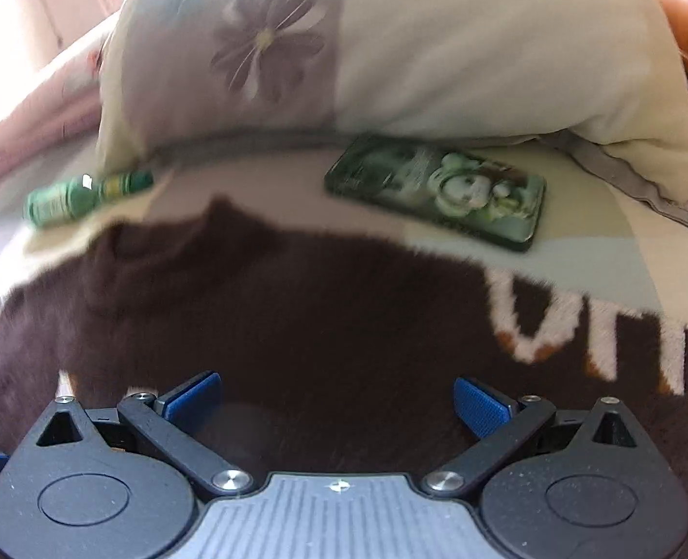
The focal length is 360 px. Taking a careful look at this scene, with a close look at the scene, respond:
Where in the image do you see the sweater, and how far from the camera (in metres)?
(304,318), 0.172 metres

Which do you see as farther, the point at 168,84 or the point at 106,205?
the point at 106,205

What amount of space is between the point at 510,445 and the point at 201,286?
0.181 metres

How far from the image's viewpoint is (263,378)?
0.157 m

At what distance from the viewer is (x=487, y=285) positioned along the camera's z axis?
0.170 meters

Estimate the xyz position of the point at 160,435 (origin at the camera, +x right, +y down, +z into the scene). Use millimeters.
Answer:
(-41, 34, 66)

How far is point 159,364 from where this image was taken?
173mm

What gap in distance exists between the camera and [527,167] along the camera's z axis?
0.243m

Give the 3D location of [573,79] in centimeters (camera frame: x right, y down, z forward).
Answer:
(15.4, -13.5, 17.6)

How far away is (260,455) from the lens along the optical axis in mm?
134

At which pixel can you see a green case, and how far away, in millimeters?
[440,192], 220 millimeters

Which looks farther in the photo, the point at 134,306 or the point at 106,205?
the point at 106,205

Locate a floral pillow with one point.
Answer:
[401,46]

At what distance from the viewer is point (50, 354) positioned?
0.195 metres

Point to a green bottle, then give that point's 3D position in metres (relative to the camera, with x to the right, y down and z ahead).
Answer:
(85, 196), at (-0.293, -0.096, 0.323)

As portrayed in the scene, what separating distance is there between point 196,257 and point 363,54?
0.179m

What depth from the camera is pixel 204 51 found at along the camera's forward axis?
9.26 inches

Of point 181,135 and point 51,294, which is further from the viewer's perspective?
point 181,135

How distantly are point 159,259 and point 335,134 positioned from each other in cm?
16.9

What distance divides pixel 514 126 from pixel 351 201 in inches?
5.13

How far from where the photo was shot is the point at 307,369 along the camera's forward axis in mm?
156
